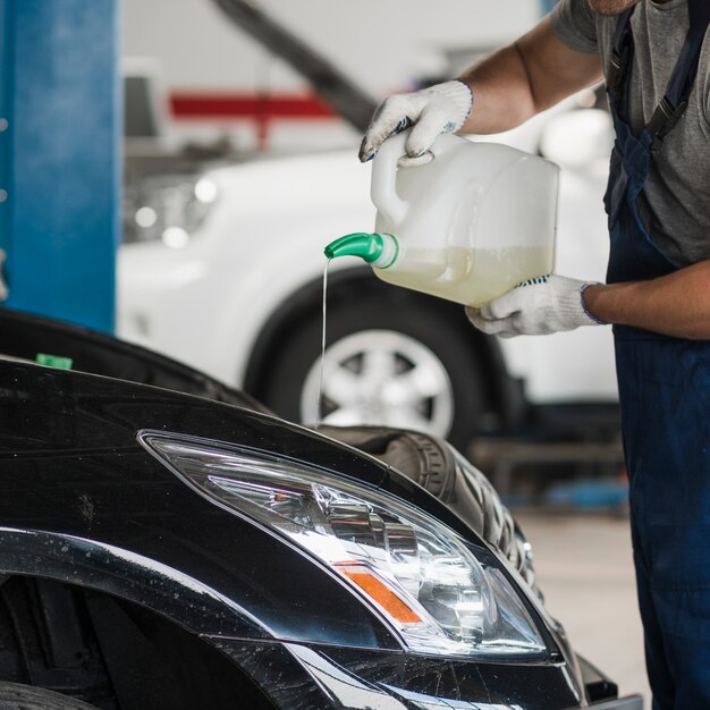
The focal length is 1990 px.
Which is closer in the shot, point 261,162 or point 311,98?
point 261,162

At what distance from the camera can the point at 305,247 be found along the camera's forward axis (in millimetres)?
6474

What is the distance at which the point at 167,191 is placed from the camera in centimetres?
658

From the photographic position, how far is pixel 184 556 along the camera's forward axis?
6.50 feet

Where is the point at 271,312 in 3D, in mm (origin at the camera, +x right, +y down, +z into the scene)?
(-272, -139, 6481)

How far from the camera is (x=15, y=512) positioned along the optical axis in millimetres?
1928

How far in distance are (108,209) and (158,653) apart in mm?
2752

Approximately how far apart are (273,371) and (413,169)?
3.73 metres

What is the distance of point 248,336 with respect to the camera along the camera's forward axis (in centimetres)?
648

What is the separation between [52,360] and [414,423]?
3533 millimetres

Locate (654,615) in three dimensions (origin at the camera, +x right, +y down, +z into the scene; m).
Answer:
(0.43, 0.37, 2.82)

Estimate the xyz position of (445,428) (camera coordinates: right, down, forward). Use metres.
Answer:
(0.30, 0.24, 6.61)

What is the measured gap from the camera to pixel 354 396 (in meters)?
6.51

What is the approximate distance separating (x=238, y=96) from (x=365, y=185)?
9.69 metres

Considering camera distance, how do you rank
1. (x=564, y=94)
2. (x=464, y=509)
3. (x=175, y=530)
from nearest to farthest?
1. (x=175, y=530)
2. (x=464, y=509)
3. (x=564, y=94)

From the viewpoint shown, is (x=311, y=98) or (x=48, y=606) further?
(x=311, y=98)

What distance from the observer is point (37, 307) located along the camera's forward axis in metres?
4.91

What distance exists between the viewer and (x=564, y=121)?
6436 millimetres

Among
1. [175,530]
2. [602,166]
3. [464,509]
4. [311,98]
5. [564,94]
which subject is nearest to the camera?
[175,530]

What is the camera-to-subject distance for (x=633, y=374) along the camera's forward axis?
9.12 ft

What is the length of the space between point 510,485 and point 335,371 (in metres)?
1.36

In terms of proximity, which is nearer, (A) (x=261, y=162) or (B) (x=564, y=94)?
(B) (x=564, y=94)

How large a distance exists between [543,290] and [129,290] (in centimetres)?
375
